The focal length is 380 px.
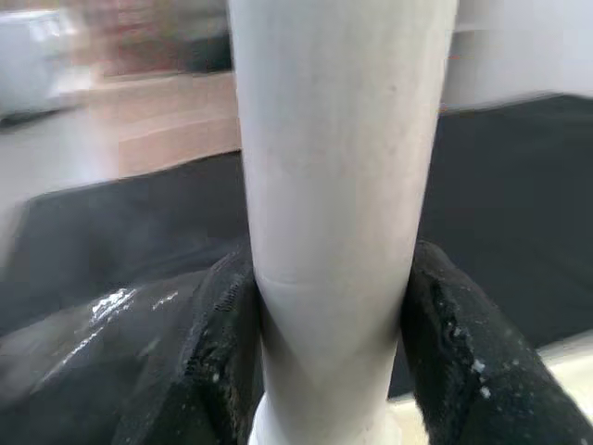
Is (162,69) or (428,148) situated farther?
(162,69)

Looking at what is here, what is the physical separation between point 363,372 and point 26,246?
1.182 ft

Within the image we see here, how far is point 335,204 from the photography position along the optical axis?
0.201 ft

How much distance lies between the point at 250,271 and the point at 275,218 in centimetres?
1.8

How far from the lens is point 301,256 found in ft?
0.217

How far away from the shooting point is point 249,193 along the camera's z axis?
0.227 feet

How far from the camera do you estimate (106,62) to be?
0.891 meters

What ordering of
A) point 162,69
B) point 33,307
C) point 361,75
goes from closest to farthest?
point 361,75
point 33,307
point 162,69

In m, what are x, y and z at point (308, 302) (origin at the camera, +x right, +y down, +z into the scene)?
(0.002, 0.016, 0.071)

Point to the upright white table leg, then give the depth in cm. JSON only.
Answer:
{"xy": [338, 184], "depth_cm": 6.0}

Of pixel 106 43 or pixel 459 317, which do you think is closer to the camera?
pixel 459 317

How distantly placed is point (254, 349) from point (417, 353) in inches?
1.30

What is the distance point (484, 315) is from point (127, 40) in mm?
1003

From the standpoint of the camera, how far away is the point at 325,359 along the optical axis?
0.253ft

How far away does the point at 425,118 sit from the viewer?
60 millimetres

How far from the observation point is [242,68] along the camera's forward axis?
0.060 metres

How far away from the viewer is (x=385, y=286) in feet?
0.234

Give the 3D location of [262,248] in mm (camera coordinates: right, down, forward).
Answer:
(-6, 6, 70)
